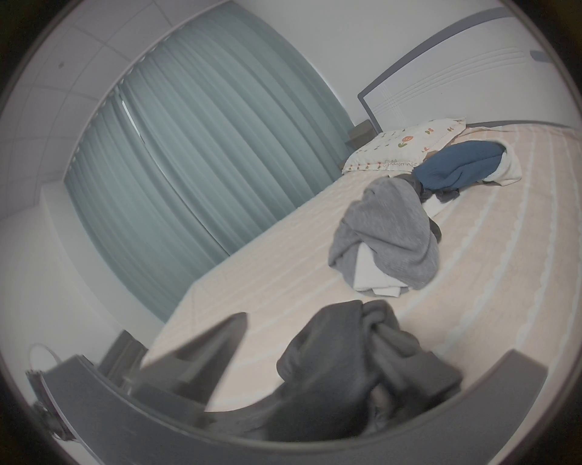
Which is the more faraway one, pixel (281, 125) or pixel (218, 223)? pixel (218, 223)
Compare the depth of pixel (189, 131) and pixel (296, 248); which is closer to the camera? pixel (296, 248)
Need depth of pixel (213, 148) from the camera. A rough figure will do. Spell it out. one thousand one hundred fifty-nine millimetres
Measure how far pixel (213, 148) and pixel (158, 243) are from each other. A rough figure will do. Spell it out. one thousand one hundred twelve millimetres
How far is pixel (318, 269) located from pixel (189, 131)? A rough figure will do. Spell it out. one thousand five hundred thirty-three millimetres
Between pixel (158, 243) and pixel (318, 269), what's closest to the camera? pixel (318, 269)
